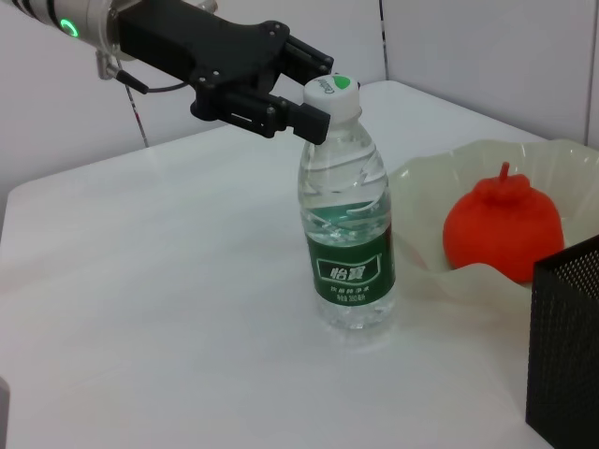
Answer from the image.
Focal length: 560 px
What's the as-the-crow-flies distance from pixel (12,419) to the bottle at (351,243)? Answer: Around 26.6 cm.
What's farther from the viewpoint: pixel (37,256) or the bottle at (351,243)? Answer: Pixel (37,256).
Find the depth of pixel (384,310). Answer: Around 41.4 cm.
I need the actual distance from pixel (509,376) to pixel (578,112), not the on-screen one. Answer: Around 36.2 cm.
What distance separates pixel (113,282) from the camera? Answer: Around 53.5 cm.
